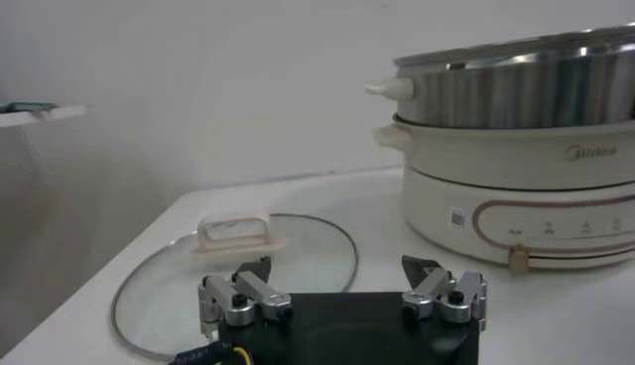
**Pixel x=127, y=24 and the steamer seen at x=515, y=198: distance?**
73.0 centimetres

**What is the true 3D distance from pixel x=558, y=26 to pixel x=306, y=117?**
52.6 centimetres

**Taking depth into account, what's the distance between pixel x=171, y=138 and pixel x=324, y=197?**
37.2 centimetres

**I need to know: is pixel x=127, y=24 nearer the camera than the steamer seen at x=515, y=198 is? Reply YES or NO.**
NO

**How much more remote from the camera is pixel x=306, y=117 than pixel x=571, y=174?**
41.8 centimetres

